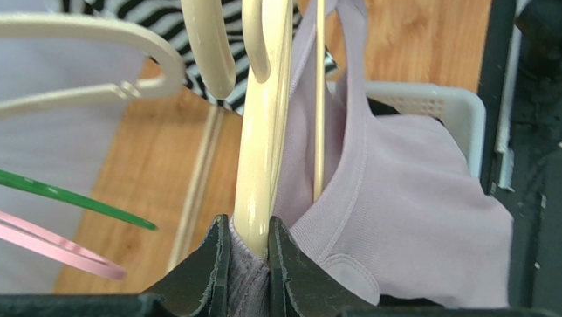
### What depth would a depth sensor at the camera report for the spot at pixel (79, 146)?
The estimated depth of the spot at pixel (79, 146) from the camera is 752 mm.

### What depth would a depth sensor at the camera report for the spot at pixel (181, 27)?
The estimated depth of the spot at pixel (181, 27) from the camera is 626 mm.

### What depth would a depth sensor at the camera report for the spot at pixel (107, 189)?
The estimated depth of the spot at pixel (107, 189) from the camera is 778 mm.

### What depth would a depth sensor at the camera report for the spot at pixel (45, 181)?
The estimated depth of the spot at pixel (45, 181) from the camera is 691 mm.

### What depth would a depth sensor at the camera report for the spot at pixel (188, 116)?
The estimated depth of the spot at pixel (188, 116) from the camera is 787 mm.

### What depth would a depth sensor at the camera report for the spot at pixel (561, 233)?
The estimated depth of the spot at pixel (561, 233) from the camera is 512 mm.

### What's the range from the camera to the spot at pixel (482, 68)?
Seen from the camera, the spot at pixel (482, 68) lies at a depth of 643 mm.

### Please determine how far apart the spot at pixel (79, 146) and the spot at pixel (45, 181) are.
The direct distance between the spot at pixel (79, 146) and the spot at pixel (45, 181) works out to 99 mm.

